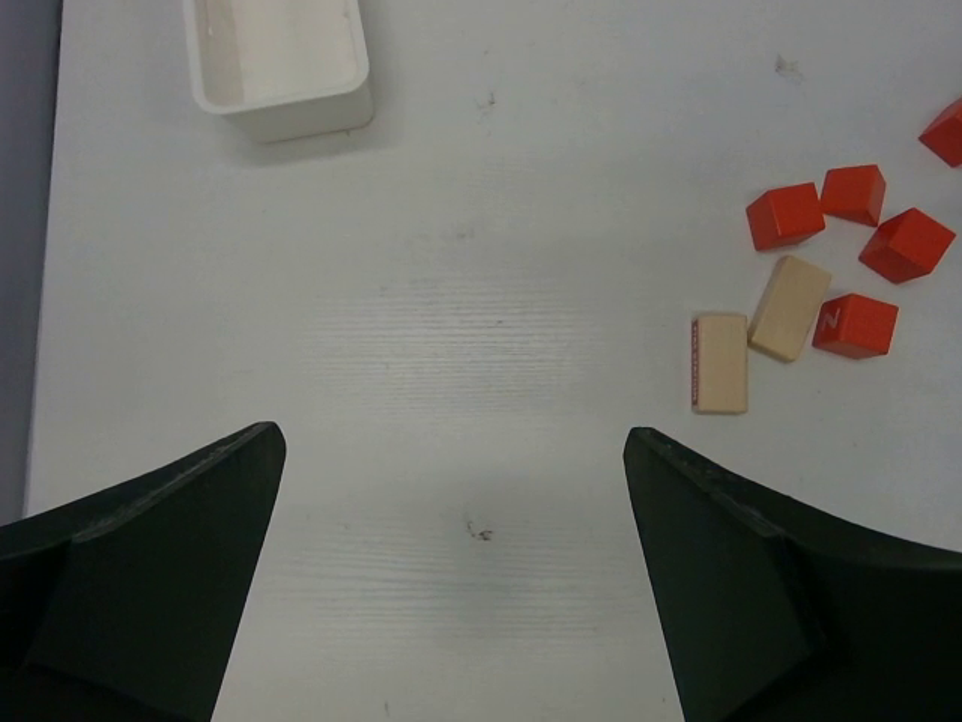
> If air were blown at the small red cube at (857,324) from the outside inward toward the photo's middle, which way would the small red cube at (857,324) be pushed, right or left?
left
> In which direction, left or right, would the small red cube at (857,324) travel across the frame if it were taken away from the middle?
right
